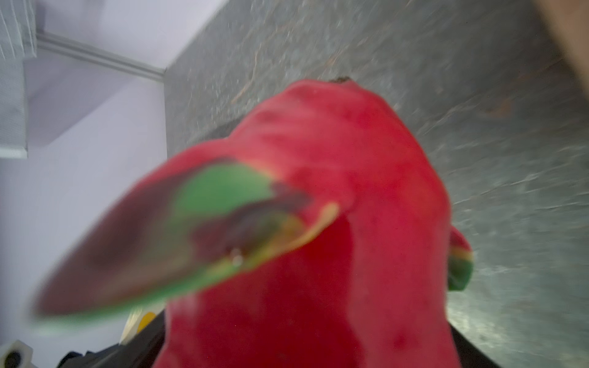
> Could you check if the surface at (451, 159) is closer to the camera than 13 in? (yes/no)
yes
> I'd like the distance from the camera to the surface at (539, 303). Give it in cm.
approx. 15.9 cm
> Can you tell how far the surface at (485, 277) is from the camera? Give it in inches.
approx. 7.0 in
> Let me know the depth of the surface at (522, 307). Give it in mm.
approx. 165 mm
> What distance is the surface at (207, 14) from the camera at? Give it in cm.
approx. 48.1 cm
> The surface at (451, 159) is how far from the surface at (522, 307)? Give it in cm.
approx. 12.2 cm
